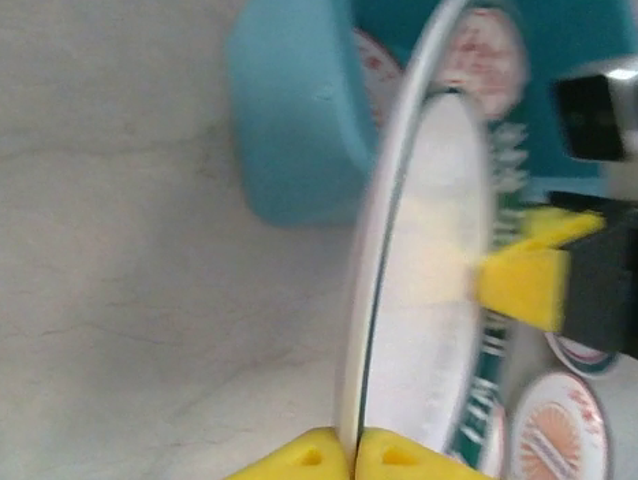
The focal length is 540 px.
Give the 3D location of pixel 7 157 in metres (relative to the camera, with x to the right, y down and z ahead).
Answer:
(-0.197, -0.052, 0.350)

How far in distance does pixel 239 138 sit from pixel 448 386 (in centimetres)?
29.2

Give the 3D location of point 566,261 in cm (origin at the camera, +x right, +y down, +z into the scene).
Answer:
(9.5, 0.8, 19.9)

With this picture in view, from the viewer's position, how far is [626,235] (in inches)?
8.18

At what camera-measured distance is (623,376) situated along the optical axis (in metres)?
0.664

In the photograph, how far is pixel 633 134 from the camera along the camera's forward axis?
0.229 m

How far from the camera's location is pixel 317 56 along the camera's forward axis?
28.8cm

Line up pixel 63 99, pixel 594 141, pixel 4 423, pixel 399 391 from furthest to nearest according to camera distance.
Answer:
pixel 63 99
pixel 4 423
pixel 594 141
pixel 399 391

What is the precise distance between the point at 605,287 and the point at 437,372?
79 mm

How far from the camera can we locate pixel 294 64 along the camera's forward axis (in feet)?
1.043

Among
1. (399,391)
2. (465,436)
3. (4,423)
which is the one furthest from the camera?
(4,423)

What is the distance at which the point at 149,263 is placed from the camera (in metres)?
0.383

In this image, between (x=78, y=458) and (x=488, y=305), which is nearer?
(x=488, y=305)

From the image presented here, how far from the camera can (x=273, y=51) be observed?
34.7cm

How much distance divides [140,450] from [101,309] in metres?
0.096

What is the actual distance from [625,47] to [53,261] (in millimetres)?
482

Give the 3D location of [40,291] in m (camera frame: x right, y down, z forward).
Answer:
(-0.175, 0.033, 0.344)

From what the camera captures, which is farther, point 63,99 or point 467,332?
point 63,99

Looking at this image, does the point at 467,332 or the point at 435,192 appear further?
the point at 467,332

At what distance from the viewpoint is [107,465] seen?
343 mm

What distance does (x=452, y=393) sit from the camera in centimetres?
19.8

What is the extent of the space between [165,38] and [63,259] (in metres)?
0.187

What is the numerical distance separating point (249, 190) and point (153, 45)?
130 millimetres
